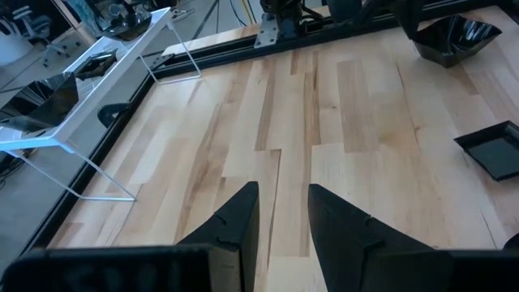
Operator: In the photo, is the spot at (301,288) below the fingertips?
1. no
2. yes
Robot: 2.
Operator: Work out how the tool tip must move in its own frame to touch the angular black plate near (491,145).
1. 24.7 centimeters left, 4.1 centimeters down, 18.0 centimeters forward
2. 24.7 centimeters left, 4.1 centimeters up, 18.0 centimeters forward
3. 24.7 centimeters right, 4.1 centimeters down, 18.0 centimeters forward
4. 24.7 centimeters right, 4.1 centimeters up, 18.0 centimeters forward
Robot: 3.
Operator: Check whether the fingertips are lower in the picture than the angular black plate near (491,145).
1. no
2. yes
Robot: 2.
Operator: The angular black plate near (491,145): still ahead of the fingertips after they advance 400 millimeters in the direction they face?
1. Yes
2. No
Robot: 2.
